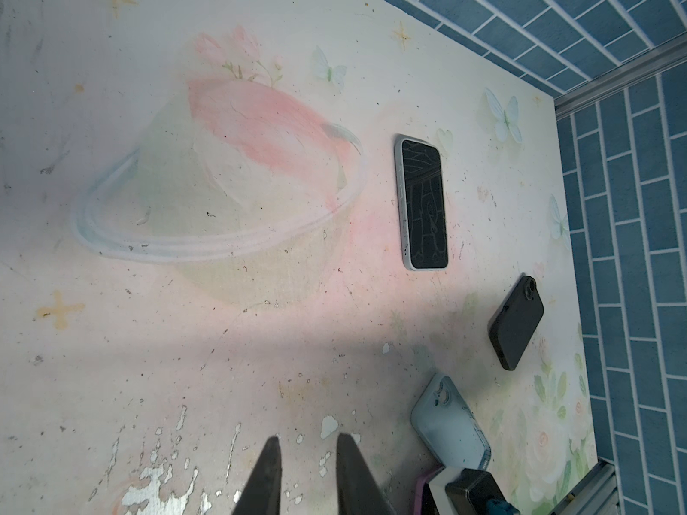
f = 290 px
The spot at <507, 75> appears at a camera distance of 58.7 centimeters.
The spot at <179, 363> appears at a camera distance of 19.8 centimeters.
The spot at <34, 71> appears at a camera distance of 17.5 centimeters.
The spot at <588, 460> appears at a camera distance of 60.1 centimeters.
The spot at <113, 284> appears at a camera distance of 18.1 centimeters.
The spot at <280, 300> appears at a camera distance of 25.5 centimeters.
